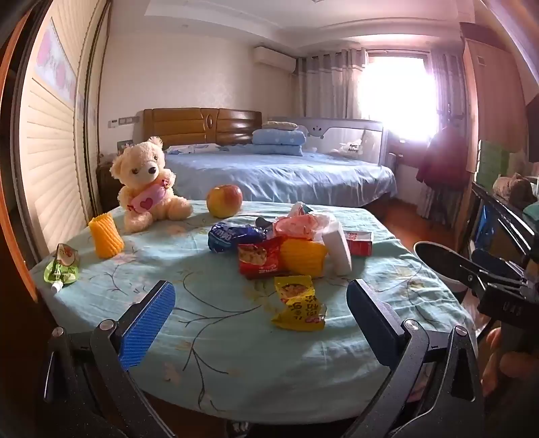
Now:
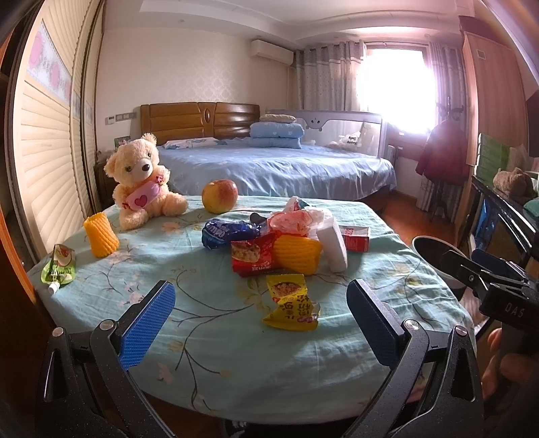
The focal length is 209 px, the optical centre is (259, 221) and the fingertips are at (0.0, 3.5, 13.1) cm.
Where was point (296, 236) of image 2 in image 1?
[302, 240]
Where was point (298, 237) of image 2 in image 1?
[304, 240]
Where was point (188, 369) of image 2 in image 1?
[196, 369]
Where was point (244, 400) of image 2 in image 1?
[253, 399]
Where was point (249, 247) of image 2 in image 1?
[255, 250]
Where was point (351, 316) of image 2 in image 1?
[353, 317]
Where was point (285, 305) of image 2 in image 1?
[293, 305]
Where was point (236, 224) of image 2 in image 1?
[243, 227]
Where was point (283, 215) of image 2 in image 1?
[289, 220]
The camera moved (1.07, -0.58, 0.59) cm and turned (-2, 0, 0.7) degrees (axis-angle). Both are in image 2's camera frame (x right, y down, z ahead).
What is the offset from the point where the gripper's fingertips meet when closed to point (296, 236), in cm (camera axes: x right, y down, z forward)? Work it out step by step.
In image 1: (302, 240)
Lens distortion: small
Without the rotation = (302, 240) rotated by (2, 0, -0.7) degrees = (302, 232)
Parallax in x = 302 - 296 = 6 px, too small to triangulate
Depth by eye ≈ 32.1 cm
Right of the camera ≈ 5.9 cm
Down from the camera ≈ 2.3 cm
Offset = (right, down, depth) - fingertips = (5.9, 2.3, 32.1) - (0.0, 3.5, 13.1) = (5.9, -1.2, 19.0) cm
Is that point where the fingertips would close? no
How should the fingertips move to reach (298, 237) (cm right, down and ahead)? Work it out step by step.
In image 1: (304, 240)
Lens distortion: small
Without the rotation = (304, 240) rotated by (2, 0, -0.7) degrees = (304, 232)
Parallax in x = 304 - 298 = 6 px, too small to triangulate
Depth by eye ≈ 31.6 cm
Right of the camera ≈ 6.1 cm
Down from the camera ≈ 2.4 cm
Offset = (right, down, depth) - fingertips = (6.1, 2.4, 31.6) - (0.0, 3.5, 13.1) = (6.1, -1.1, 18.5) cm
Is that point where the fingertips would close? no
